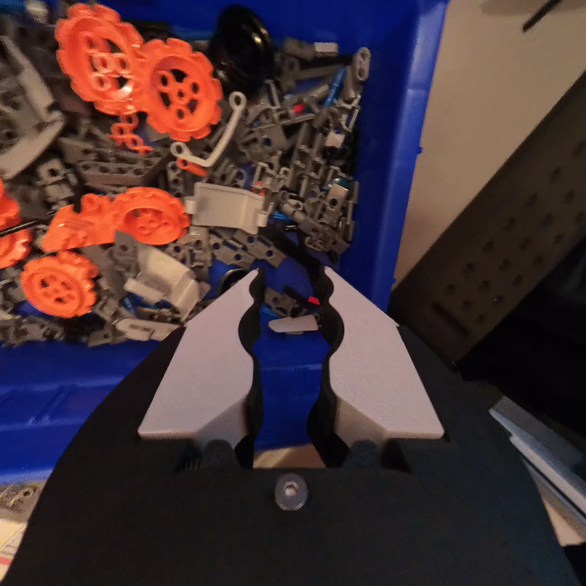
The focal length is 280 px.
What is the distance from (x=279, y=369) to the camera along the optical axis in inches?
7.26

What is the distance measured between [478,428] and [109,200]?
19.6 centimetres

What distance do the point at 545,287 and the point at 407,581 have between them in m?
0.298

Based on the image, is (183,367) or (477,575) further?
(183,367)

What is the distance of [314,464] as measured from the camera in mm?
270

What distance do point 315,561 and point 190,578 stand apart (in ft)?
0.060

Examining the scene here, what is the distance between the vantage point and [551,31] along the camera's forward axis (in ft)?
0.616

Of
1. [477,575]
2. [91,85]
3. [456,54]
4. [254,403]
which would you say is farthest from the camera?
[456,54]

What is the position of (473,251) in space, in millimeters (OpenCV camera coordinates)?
(140, -31, 216)

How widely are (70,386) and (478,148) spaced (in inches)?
12.48

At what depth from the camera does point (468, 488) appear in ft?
0.171

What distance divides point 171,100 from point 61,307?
0.139 m

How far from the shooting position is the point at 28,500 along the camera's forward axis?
0.197 meters

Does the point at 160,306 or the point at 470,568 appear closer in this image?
the point at 470,568

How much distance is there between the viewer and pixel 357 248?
18.9cm

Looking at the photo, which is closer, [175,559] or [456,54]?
[175,559]

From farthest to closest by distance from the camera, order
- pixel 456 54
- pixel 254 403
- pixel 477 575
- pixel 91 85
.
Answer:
pixel 456 54 → pixel 91 85 → pixel 254 403 → pixel 477 575

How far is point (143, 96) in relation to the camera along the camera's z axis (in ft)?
0.435

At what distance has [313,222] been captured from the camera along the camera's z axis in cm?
18.8

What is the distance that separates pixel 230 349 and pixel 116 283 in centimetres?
13.2

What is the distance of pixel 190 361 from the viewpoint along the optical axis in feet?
0.262

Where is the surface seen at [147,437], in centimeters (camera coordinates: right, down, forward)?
(-3.2, 3.2, 6.1)

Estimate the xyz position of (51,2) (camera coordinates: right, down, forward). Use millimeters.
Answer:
(-115, -137, 135)
